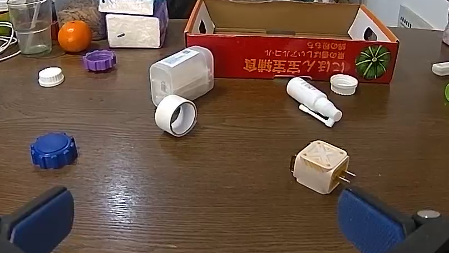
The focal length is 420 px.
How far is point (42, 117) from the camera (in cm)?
54.4
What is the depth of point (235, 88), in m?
0.619
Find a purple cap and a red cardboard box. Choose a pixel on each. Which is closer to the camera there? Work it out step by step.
Purple cap: at (96, 61), depth ≈ 69.6 cm
Red cardboard box: at (253, 39), depth ≈ 61.6 cm
Compare the depths: 61.6 < 69.6
Closer: red cardboard box
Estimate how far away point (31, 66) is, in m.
0.707
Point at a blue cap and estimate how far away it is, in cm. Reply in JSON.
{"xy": [53, 149], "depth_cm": 44.5}
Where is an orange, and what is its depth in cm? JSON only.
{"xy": [74, 36], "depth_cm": 73.8}
